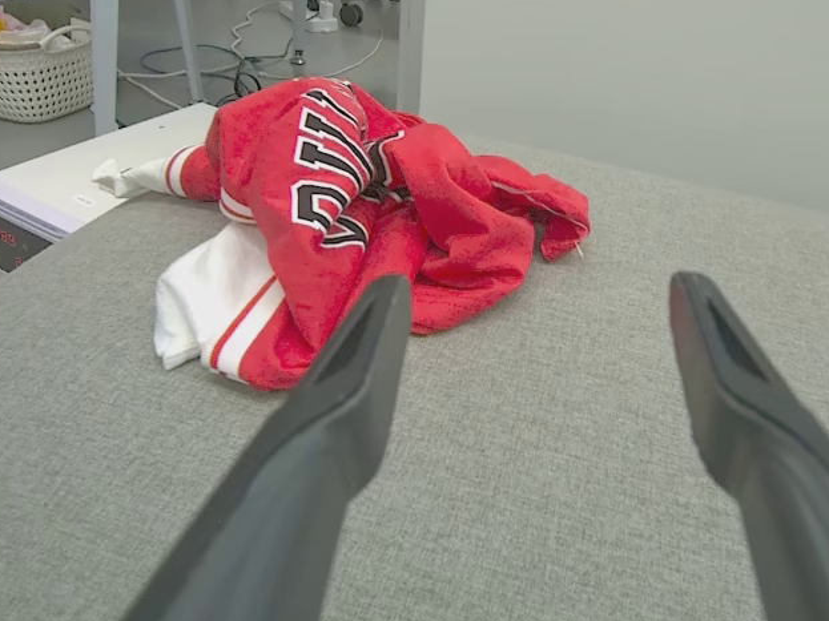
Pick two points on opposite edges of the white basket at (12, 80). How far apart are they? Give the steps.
True span ≈ 13.2 cm
Endpoints: (6, 45), (19, 121)
Span in pixels = √((19 − 6)² + (121 − 45)²) = 77 px
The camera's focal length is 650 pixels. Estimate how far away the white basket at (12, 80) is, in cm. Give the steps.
Depth = focal length × true span ÷ span in pixels = 650 × 13.2 ÷ 77 = 111.4 cm
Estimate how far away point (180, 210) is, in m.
0.38
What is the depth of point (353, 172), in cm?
29.4
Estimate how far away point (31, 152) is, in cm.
111.3
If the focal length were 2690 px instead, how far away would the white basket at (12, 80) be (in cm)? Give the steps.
Depth = focal length × true span ÷ span in pixels = 2690 × 13.2 ÷ 77 = 461.1 cm
